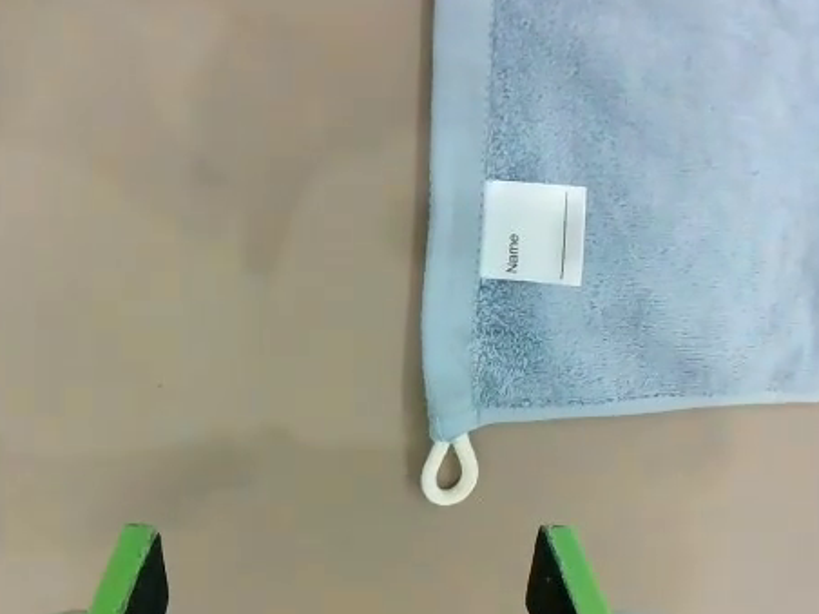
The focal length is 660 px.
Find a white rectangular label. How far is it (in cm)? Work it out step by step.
Position in the image: (537, 230)
Edges: (529, 281), (536, 183)
Span in pixels = √((536 − 529)² + (281 − 183)²) = 98 px
Real span ≈ 3.2 cm
Distance from the camera = focal length × real span / span in pixels = 660 × 3.2 / 98 = 21.6 cm
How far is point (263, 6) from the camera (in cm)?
17.0
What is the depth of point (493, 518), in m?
0.247
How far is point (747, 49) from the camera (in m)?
0.185
